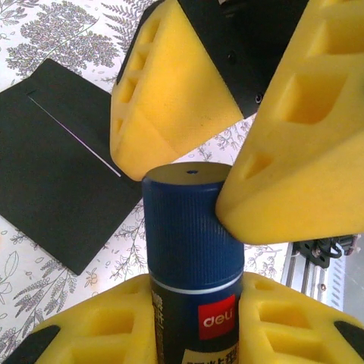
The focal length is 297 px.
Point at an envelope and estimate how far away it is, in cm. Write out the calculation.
Pixel: (36, 174)
Edge pixels: (0, 214), (100, 88)
Size in the image = √((100 − 0)² + (214 − 88)²) = 161 px
Actual size ≈ 16.5 cm
Distance from the camera = focal length × actual size / size in the image = 297 × 16.5 / 161 = 30.4 cm
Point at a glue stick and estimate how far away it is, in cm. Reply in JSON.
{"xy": [192, 258], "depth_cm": 6.7}
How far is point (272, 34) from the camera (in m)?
0.117
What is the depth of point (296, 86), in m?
0.058
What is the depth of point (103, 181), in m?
0.312
